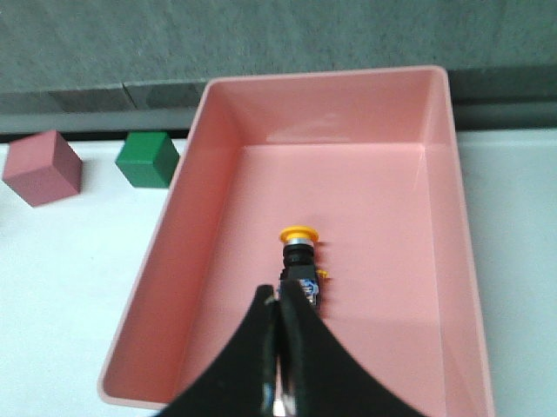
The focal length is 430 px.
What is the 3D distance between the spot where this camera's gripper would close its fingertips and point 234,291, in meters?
0.299

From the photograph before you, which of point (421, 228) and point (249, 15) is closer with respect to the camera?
point (421, 228)

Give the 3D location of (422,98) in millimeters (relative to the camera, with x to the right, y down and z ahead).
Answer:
(145, -99, 426)

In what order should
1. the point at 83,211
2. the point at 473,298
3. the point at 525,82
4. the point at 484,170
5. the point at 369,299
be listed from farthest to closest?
1. the point at 83,211
2. the point at 484,170
3. the point at 525,82
4. the point at 369,299
5. the point at 473,298

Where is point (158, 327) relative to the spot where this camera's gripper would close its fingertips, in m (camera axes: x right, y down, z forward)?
(-0.096, 0.071, 0.225)

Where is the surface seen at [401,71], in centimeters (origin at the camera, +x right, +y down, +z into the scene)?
(11.9, -12.0, 40.6)

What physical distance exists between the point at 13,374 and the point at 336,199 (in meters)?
0.355

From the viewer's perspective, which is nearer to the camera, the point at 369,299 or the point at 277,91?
the point at 369,299

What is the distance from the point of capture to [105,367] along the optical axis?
0.283 metres

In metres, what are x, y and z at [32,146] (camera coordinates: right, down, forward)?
(-0.284, -0.061, 0.506)

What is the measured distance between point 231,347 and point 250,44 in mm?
463

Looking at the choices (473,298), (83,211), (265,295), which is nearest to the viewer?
(265,295)

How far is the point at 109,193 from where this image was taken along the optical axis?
52.2cm

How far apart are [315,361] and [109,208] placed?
0.478 m

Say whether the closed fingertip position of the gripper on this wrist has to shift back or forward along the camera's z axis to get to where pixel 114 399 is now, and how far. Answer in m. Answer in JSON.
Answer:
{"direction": "forward", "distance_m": 0.157}

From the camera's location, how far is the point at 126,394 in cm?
29.7

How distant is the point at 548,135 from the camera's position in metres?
0.458

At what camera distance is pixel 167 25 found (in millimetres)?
546

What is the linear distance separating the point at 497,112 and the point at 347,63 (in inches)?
6.56

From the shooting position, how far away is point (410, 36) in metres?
0.454

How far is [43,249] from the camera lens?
0.489 m

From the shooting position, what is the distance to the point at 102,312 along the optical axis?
16.83 inches

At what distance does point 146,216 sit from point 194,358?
7.18 inches

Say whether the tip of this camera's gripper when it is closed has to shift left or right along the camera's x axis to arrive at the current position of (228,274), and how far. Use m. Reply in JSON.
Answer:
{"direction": "left", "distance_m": 0.049}

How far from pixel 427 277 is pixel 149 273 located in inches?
9.39

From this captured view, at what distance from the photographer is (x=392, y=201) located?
0.437 metres

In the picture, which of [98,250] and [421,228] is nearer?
[421,228]
